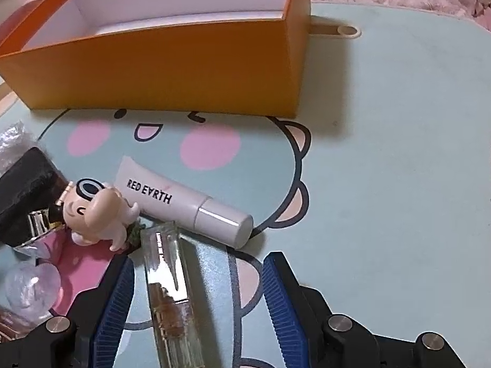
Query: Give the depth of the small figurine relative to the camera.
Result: Around 0.144 metres.
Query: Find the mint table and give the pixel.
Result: x=409, y=135
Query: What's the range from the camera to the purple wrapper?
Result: I'd need a view that shows the purple wrapper, and this one doesn't.
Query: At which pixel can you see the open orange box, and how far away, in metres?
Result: x=156, y=72, 0.183 metres
